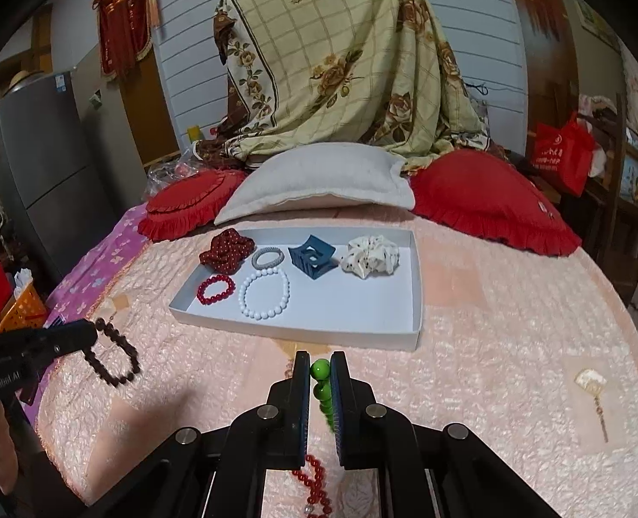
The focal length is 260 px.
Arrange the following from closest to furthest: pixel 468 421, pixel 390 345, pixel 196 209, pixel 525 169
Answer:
pixel 468 421 < pixel 390 345 < pixel 196 209 < pixel 525 169

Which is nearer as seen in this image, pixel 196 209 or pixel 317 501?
pixel 317 501

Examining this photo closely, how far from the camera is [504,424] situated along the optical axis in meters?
0.170

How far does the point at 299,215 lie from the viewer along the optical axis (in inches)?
22.13

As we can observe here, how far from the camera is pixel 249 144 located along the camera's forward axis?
0.923 metres

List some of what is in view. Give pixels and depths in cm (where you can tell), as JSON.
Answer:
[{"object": "green bead bracelet", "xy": [323, 387]}, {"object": "blue clip", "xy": [312, 256], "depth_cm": 41.4}, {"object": "white bead bracelet", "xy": [264, 294]}, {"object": "red bead bracelet", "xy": [216, 289]}, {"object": "white tray", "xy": [415, 288]}]

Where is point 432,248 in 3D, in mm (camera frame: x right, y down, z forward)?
(184, -20, 401)

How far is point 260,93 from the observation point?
3.140 feet

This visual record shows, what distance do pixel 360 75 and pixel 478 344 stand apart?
92.0cm

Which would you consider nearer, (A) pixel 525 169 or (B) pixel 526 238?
(B) pixel 526 238

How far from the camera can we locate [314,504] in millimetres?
147

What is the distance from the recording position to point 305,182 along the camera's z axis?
1.661 feet

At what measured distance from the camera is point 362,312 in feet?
1.046

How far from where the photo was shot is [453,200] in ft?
1.532

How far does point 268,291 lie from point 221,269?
101 mm

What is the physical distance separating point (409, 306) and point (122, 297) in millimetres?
525

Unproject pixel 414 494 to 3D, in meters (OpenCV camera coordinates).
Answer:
(0.020, 0.046, 0.035)

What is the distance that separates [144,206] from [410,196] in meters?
0.971
